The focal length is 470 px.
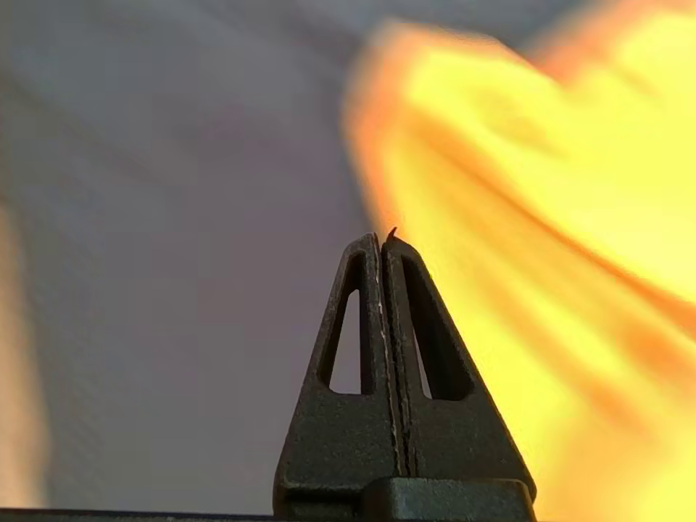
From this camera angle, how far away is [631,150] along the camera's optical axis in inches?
6.42

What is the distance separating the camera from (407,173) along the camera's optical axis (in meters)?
0.17

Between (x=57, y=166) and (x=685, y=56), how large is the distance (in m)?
0.25

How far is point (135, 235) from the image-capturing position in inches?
7.92

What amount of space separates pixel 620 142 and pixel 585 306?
58mm

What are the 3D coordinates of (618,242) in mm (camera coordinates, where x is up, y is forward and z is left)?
(6, 159, -90)

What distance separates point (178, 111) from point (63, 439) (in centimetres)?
15.2

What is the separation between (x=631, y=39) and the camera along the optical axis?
16.6cm

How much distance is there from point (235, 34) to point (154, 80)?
42mm

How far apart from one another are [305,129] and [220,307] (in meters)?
0.08

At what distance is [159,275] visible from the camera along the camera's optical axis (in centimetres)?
19.8

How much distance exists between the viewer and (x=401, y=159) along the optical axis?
0.17 m

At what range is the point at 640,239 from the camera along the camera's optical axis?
15.8 centimetres

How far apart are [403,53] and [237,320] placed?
0.413 feet

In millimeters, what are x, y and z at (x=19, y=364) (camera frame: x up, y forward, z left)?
(-47, 207, 148)

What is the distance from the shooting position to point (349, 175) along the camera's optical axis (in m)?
0.19

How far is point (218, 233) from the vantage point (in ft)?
0.64

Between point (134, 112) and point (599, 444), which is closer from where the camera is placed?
point (599, 444)

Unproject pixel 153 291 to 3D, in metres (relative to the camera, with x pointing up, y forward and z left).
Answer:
(-0.013, 0.197, 0.082)

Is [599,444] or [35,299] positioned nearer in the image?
[599,444]
